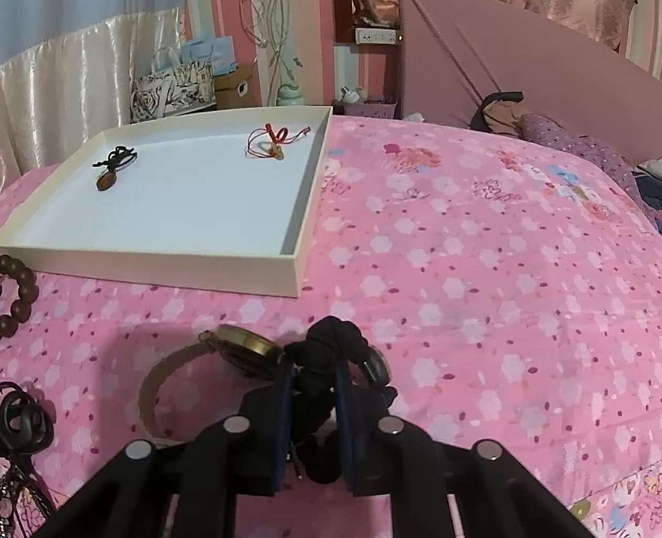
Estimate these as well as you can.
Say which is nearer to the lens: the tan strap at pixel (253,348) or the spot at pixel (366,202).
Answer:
The tan strap at pixel (253,348)
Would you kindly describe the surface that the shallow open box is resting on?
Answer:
It is resting on a pink fabric cover with a floral pattern.
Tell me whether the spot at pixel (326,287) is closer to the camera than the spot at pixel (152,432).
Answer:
No
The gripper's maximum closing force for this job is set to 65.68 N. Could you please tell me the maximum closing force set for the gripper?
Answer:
65.68 N
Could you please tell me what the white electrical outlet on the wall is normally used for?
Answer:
Plugging in electrical devices
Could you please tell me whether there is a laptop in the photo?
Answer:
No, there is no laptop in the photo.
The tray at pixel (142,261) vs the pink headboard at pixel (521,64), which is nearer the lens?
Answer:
The tray
